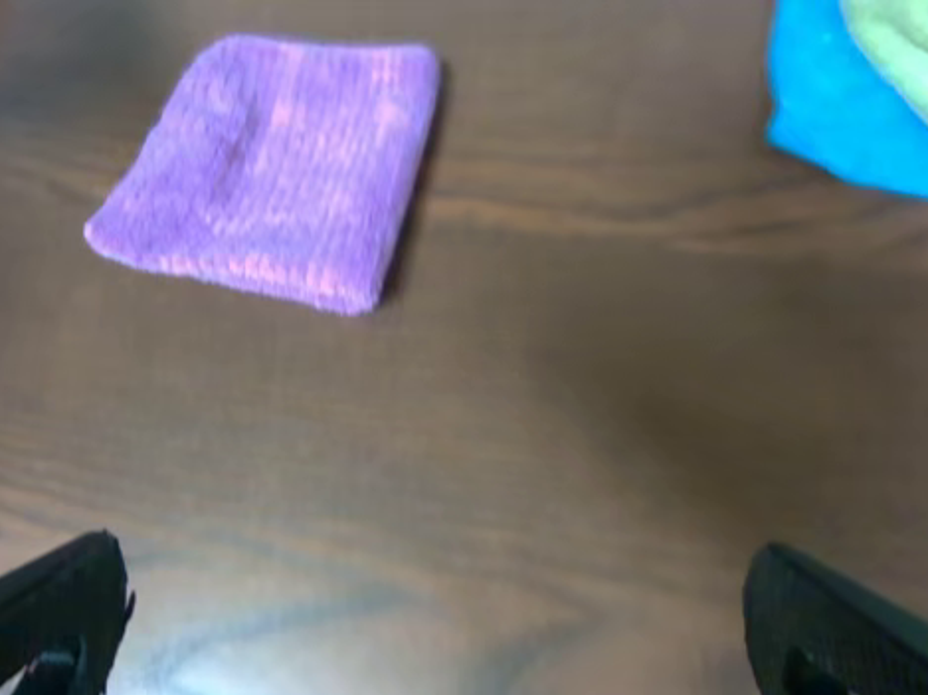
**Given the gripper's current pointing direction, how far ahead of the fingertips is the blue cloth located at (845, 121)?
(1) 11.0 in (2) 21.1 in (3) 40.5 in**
1

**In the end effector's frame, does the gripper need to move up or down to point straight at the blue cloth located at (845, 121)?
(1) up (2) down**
1

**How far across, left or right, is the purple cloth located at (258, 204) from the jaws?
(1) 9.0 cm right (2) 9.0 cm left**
2

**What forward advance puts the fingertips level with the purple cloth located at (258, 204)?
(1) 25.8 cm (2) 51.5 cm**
1

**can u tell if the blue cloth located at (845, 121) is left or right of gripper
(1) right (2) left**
1

